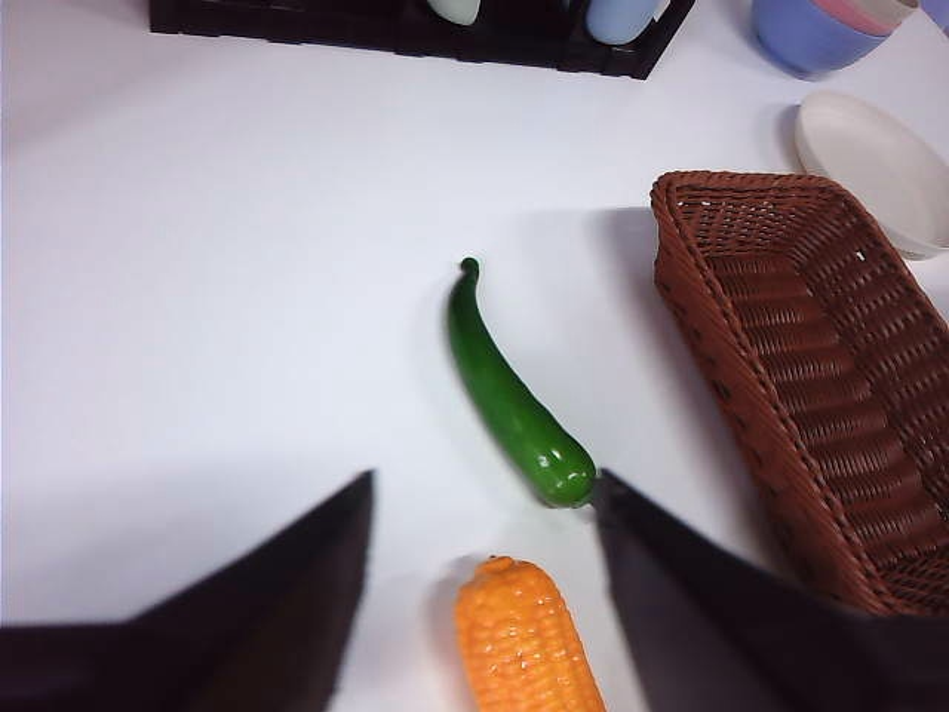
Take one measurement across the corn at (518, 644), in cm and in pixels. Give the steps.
True size: about 4.7 cm
Endpoints: (463, 665), (575, 624)
Apparent size = sqrt((575 - 463)^2 + (665 - 624)^2) = 119 px
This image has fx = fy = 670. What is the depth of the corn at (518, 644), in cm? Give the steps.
Distance = focal length * true size / apparent size = 670 * 4.7 / 119 = 26.5 cm
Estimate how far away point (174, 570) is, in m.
0.28
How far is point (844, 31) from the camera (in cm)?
65.8
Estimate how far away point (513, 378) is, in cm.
35.7
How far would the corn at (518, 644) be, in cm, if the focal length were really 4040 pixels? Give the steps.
Distance = focal length * true size / apparent size = 4040 * 4.7 / 119 = 159.6 cm
